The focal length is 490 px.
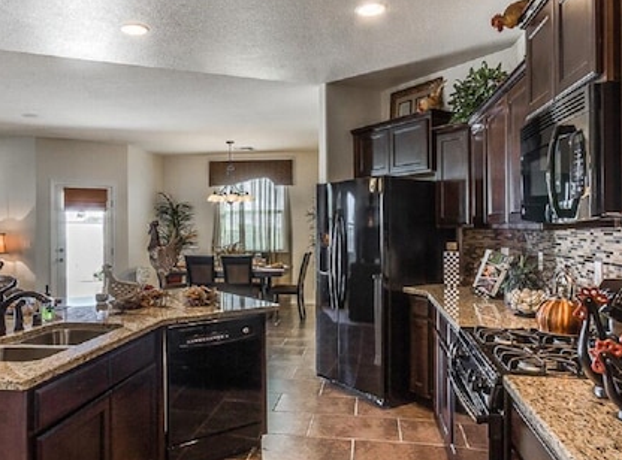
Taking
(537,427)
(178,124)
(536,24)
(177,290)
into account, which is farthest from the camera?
(178,124)

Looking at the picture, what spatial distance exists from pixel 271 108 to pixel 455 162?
263 centimetres

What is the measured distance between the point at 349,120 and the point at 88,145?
500 cm

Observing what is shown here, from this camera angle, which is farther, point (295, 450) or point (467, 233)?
point (467, 233)

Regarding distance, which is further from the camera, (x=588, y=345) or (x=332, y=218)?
(x=332, y=218)

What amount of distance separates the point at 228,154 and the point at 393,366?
6.06m

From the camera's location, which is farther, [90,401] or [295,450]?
[295,450]

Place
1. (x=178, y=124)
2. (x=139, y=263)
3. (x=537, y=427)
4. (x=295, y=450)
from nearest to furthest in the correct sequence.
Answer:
(x=537, y=427) < (x=295, y=450) < (x=178, y=124) < (x=139, y=263)

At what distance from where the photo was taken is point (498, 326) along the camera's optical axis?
2395 mm

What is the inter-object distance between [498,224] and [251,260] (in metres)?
4.10

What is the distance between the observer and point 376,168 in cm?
440

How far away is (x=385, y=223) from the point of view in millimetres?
3674

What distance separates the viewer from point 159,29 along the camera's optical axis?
124 inches

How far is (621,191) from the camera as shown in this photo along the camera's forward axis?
57.5 inches

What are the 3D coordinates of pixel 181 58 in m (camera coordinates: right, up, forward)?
(-0.96, 1.28, 3.73)

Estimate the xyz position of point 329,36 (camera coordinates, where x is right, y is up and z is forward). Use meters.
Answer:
(0.13, 1.28, 3.27)

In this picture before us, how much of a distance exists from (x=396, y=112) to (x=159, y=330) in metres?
3.03

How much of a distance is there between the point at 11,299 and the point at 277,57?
239 cm

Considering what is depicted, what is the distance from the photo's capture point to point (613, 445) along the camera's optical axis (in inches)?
42.7

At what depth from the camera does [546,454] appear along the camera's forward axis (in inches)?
49.6

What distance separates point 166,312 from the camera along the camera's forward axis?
2.82 meters

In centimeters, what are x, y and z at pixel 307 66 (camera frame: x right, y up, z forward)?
(-2, 130, 393)

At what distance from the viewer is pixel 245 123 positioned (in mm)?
6437
